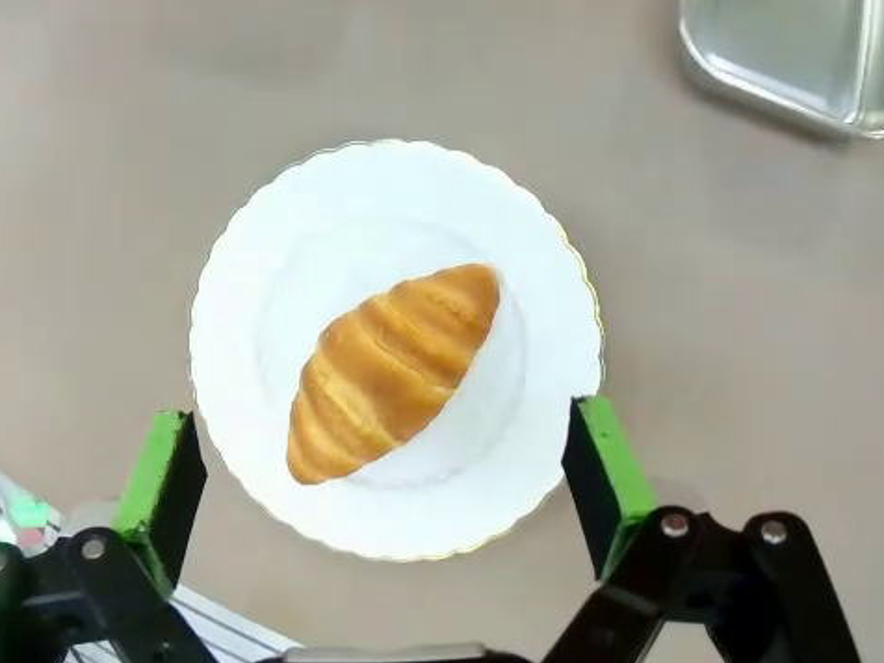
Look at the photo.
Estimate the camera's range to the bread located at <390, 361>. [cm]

Looks like 30.7cm.

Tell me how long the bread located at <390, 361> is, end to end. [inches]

Around 4.8in, longest side.

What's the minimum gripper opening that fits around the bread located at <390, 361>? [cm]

The bread located at <390, 361>: about 6.7cm.

